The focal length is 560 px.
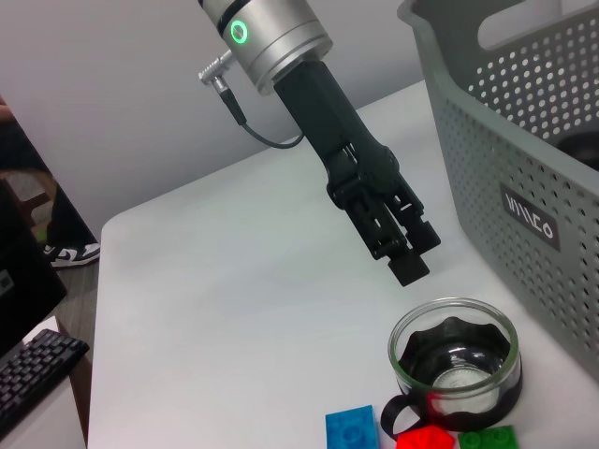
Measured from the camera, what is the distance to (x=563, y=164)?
0.264 m

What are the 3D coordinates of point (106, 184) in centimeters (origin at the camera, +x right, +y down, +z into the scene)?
(-27.6, -6.0, 79.0)

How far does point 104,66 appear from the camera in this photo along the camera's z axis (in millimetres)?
707

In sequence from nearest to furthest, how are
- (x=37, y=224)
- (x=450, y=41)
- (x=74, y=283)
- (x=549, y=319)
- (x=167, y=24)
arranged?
(x=549, y=319) < (x=450, y=41) < (x=167, y=24) < (x=74, y=283) < (x=37, y=224)

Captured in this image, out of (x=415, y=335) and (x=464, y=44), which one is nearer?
(x=415, y=335)

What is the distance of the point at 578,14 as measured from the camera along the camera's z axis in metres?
0.466

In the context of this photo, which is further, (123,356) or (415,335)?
(123,356)

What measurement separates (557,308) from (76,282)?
1.967 metres

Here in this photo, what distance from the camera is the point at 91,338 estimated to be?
1.745 m

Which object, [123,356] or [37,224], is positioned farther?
[37,224]

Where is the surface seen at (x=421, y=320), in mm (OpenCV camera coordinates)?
(76, 60, 370)

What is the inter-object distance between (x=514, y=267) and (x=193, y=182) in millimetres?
466

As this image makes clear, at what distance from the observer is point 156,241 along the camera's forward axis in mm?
651

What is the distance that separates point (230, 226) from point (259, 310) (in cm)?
15.3

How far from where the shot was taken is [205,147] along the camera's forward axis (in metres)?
0.788

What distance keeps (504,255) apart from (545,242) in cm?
7.4

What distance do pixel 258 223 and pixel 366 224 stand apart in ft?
0.745

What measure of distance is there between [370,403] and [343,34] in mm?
521

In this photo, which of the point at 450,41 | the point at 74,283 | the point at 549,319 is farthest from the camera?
the point at 74,283

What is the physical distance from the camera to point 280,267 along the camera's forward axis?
0.535 metres

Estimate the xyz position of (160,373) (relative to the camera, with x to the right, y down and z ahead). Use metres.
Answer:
(-0.120, 0.121, 0.472)

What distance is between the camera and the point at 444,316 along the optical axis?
0.372 metres

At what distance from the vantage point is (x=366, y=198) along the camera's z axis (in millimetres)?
399
